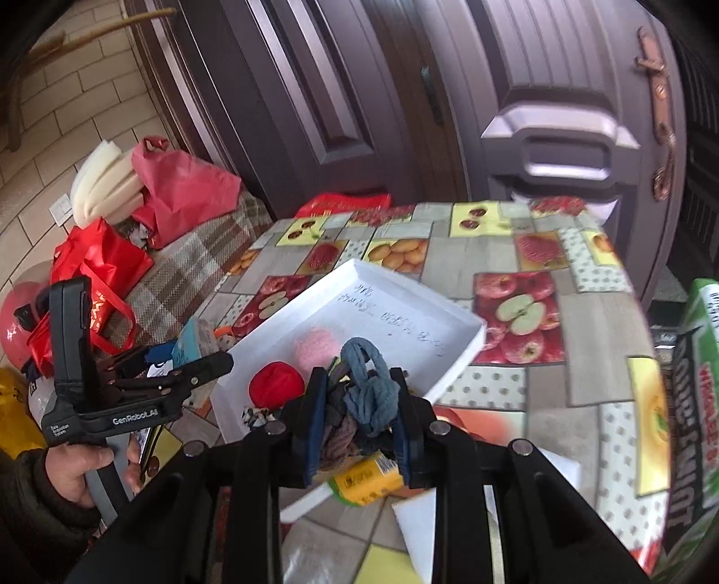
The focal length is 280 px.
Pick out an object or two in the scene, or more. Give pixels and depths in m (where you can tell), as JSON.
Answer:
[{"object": "green box", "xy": [697, 404]}, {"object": "fruit-print cloth", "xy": [517, 279], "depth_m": 0.350}, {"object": "red ball", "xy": [277, 385], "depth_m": 0.291}, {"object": "tissue pack", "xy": [193, 344], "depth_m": 0.197}, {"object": "pink ball", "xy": [316, 345], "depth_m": 0.324}, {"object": "yellow packet", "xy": [366, 481], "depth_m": 0.190}]

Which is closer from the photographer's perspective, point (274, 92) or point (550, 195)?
point (550, 195)

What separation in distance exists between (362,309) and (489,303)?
18.2 cm

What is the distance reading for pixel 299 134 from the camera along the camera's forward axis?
0.802 metres

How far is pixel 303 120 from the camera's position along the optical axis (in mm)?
755

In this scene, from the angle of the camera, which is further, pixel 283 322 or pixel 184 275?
pixel 184 275

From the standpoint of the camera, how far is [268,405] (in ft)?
0.905

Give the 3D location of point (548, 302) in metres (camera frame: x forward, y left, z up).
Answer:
(0.298, -0.249, 0.001)

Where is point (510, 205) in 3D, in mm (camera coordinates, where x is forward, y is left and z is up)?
(480, -316, 200)

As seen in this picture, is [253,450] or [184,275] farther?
[184,275]

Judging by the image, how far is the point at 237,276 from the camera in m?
0.606

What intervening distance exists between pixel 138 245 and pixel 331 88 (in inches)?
29.58

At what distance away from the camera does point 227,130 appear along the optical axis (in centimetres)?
67.2

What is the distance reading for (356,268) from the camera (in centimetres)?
45.0

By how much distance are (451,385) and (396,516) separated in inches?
6.00

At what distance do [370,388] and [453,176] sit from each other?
0.660 metres

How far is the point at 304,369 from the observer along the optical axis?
1.054ft

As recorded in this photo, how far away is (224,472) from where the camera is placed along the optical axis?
62 mm
